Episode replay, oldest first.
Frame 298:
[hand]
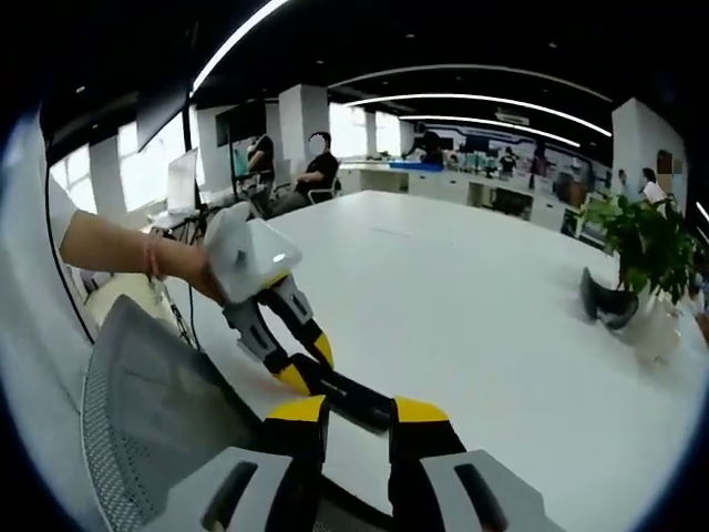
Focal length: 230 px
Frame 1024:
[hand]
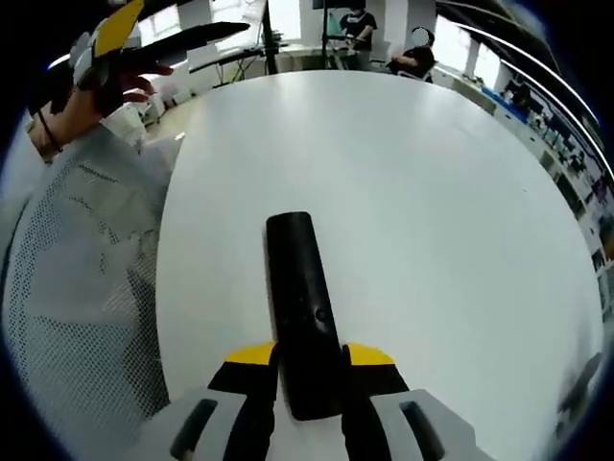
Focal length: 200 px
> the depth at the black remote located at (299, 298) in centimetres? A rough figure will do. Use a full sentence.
The distance from the camera to the black remote located at (299, 298) is 12 centimeters.
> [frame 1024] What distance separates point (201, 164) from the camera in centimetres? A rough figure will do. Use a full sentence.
Seen from the camera, point (201, 164) lies at a depth of 23 centimeters.
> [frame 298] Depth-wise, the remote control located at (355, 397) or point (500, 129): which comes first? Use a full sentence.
Measured from the camera, the closer of the remote control located at (355, 397) and point (500, 129) is the remote control located at (355, 397).
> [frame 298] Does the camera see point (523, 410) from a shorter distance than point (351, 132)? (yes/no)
yes
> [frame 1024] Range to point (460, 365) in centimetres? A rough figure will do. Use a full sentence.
From where the picture was taken, point (460, 365) is about 11 centimeters away.
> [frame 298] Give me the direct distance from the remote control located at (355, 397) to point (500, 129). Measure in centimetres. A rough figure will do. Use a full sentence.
The Euclidean distance from the remote control located at (355, 397) to point (500, 129) measures 580 centimeters.
